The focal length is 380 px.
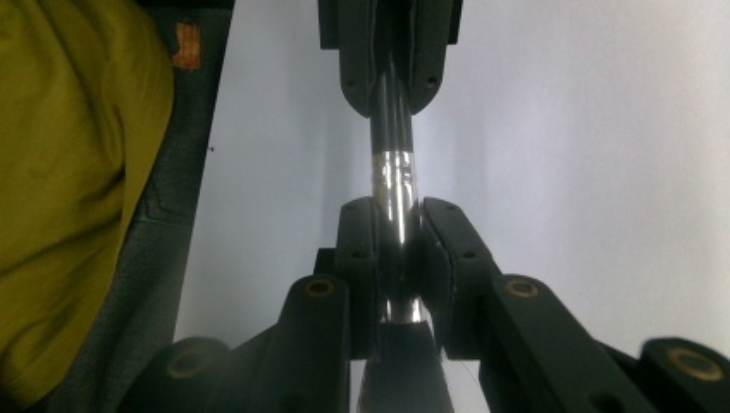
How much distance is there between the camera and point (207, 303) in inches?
6.65

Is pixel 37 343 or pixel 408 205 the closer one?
pixel 408 205

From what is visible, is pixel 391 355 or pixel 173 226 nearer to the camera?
pixel 391 355

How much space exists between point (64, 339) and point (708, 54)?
0.40 metres

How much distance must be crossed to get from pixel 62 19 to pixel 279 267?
9.51 inches

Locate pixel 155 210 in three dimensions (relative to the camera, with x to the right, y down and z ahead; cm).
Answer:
(-13.6, 0.4, 24.3)

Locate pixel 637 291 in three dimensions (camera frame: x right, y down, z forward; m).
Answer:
(0.126, 0.040, 0.171)

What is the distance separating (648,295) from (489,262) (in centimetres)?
14.6

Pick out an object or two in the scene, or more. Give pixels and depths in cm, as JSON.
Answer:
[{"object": "rod", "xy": [391, 172], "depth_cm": 9.1}, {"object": "yellow garment", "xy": [69, 172], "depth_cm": 22.4}]

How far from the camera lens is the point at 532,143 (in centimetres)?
18.0

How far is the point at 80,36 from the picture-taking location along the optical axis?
254 millimetres

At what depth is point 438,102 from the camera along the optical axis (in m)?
0.18

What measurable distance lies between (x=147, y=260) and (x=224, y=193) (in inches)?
4.36

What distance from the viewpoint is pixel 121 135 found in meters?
0.25

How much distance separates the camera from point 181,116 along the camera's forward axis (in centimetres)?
26.3

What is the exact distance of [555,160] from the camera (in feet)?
0.59

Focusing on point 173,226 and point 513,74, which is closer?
point 513,74

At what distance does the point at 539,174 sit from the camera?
17.8cm
